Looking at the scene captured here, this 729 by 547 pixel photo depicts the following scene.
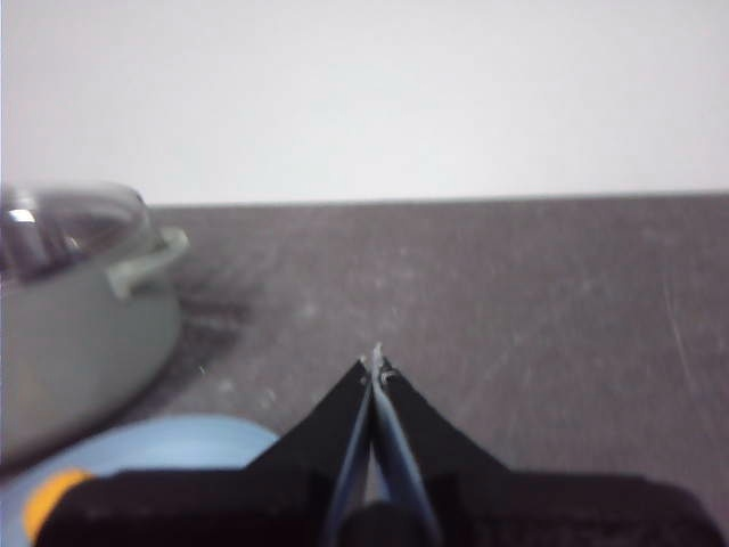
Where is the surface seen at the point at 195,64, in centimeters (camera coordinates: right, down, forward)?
(-25.8, -30.0, 74.7)

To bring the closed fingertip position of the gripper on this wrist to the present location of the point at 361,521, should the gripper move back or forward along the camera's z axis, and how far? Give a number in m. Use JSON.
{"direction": "back", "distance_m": 0.052}

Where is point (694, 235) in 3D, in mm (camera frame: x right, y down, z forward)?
(367, -42, 591)

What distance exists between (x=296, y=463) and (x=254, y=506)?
2.8cm

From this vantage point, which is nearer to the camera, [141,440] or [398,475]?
[398,475]

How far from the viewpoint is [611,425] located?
13.53 inches

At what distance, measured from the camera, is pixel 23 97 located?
0.81 meters

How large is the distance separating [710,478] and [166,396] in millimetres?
378

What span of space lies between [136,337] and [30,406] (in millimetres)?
75

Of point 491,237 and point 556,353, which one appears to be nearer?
point 556,353

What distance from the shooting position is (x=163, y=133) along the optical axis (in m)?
0.81

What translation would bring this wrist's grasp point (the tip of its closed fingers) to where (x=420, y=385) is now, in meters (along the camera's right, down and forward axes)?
(0.037, 0.062, 0.263)

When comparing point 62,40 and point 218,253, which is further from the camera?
point 62,40

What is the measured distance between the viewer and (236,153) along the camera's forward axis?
2.636 ft

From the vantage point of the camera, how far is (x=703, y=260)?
534mm

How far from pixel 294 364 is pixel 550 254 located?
315 millimetres

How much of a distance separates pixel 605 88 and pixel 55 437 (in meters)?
0.70

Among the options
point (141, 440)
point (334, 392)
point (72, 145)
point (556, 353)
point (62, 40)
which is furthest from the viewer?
point (72, 145)

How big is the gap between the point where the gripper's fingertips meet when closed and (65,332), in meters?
0.27

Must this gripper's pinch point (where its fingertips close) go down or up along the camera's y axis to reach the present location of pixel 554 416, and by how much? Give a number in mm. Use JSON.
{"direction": "down", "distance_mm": 74}

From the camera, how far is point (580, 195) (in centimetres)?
74.1

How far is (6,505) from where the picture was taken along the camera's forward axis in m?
0.29

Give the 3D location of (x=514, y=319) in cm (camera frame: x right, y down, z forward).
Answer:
(12.8, 4.3, 46.6)

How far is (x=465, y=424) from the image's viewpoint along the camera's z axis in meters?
0.36

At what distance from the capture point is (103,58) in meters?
0.76

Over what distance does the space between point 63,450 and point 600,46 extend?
704 millimetres

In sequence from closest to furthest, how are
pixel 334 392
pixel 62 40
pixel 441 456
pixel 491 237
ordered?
pixel 441 456 → pixel 334 392 → pixel 491 237 → pixel 62 40
